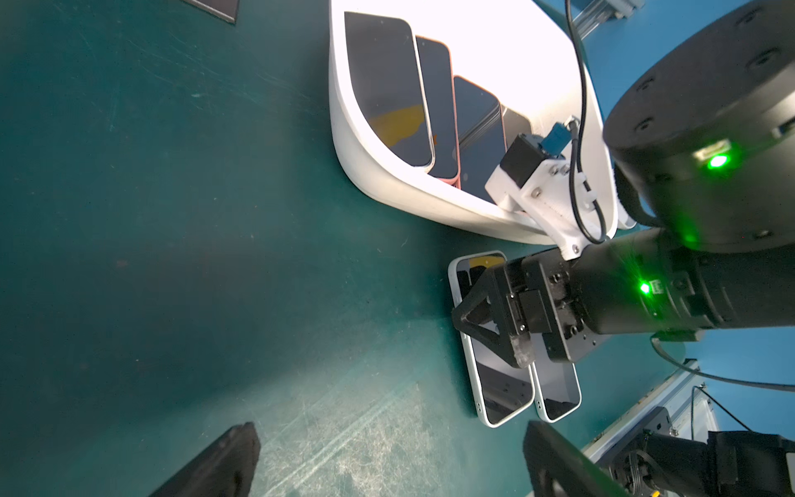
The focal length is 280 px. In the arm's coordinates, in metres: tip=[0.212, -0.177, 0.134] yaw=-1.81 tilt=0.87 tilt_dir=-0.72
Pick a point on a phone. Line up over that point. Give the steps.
Phone: at (382, 49)
Where the gripper would land: (309, 388)
Offset right in the picture ≈ 0.029 m
Offset up in the picture ≈ 0.256 m
Picture right, in the arm's axes = (cos(yaw), sin(yaw)) = (cos(-1.81), sin(-1.81)) = (-0.237, -0.972)
Picture up, in the arm's axes = (-sin(yaw), cos(yaw)) = (0.972, -0.237)
Move = offset right * picture right + offset up * picture up = 0.029 * (-0.237, -0.972) + 0.256 * (0.972, -0.237) = (0.242, -0.089) m
Target = tip + move = (0.212, -0.177) + (0.242, -0.089) = (0.454, -0.266) m
Length of the move = sqrt(0.242^2 + (-0.089)^2) = 0.258 m
Lined up before moving (within 0.02 m)? 0.258 >= 0.02, so no
